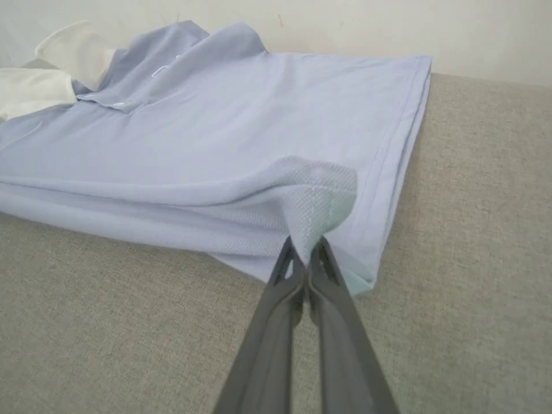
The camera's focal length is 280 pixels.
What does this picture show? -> A dark gripper is pinching the edge of a folded light blue piece of fabric that lies on a grey-beige surface.
Point x=542, y=280 from the garment near x=218, y=131, distance? Give it in inches. Tell me briefly. -> Roughly 10.2 in in a straight line.
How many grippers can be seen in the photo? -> There is one gripper in view.
In this image, is point x=506, y=268 over 4 in away from the camera? -> yes
Distance from camera: which is greater, the garment near x=218, y=131 or point x=88, y=54? Answer in a sentence. -> That would be point x=88, y=54.
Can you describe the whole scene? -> A pale blue fabric item, with white parts at the upper left, lies on a textured grey-beige surface. A dark gripper reaches in from the bottom and holds a lifted fold of the fabric. Behind it is a plain, pale wall-like background.
Point x=542, y=280 is how far from the camera? Give it in inches. Answer in a sentence. -> It's 5.7 in away.
